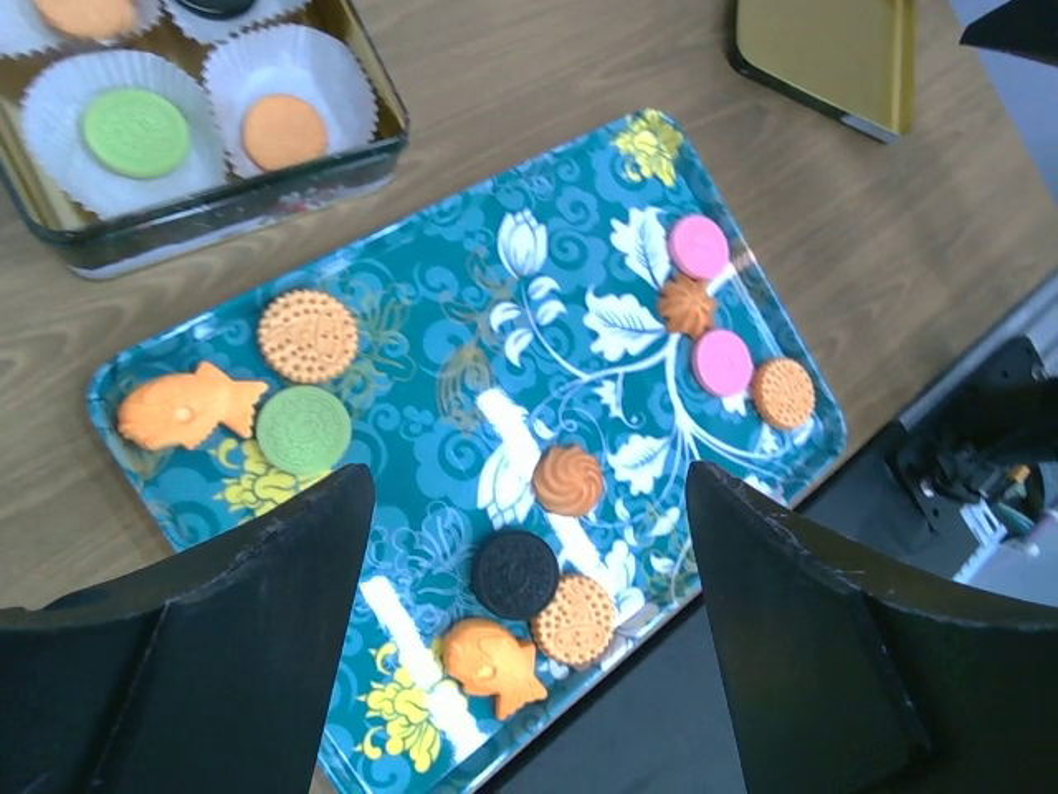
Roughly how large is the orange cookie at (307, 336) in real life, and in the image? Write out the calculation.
Actual size ~ 4.7 cm
Edge pixels: (258, 336), (357, 336)
Size in pixels = 357 - 258 = 99 px
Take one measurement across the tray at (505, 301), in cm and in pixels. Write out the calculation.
Actual size ~ 26.8 cm
Edge pixels: (365, 238), (615, 663)
Size in pixels = sqrt((615 - 365)**2 + (663 - 238)**2) = 493 px
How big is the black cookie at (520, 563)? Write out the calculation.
Actual size ~ 4.4 cm
Edge pixels: (496, 612), (534, 535)
Size in pixels = sqrt((534 - 496)**2 + (612 - 535)**2) = 86 px
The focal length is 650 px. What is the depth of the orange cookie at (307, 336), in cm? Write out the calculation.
Depth = focal length * actual size / size in pixels = 650 * 4.7 / 99 = 30.9 cm
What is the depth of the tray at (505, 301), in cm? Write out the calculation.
Depth = focal length * actual size / size in pixels = 650 * 26.8 / 493 = 35.3 cm
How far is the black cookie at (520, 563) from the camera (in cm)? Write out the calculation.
Depth = focal length * actual size / size in pixels = 650 * 4.4 / 86 = 33.3 cm
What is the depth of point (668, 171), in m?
0.434
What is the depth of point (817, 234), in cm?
48.1
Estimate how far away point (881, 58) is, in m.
0.540
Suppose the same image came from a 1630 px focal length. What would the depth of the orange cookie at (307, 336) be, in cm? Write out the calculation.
Depth = focal length * actual size / size in pixels = 1630 * 4.7 / 99 = 77.4 cm
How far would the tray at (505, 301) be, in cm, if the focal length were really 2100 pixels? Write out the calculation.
Depth = focal length * actual size / size in pixels = 2100 * 26.8 / 493 = 114.2 cm
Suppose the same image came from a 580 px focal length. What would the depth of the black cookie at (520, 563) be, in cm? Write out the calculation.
Depth = focal length * actual size / size in pixels = 580 * 4.4 / 86 = 29.7 cm
